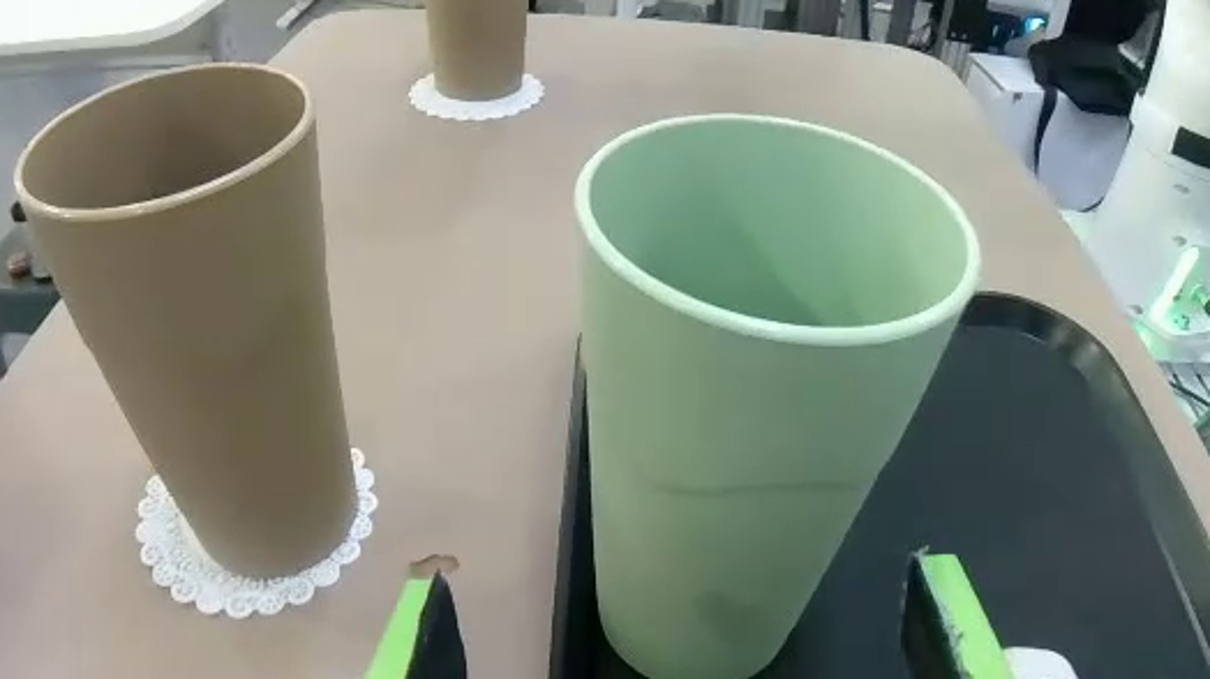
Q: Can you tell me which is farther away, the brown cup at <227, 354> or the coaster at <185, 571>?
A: the coaster
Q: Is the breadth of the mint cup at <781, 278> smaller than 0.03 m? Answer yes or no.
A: no
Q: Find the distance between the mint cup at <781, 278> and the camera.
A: 0.227 m
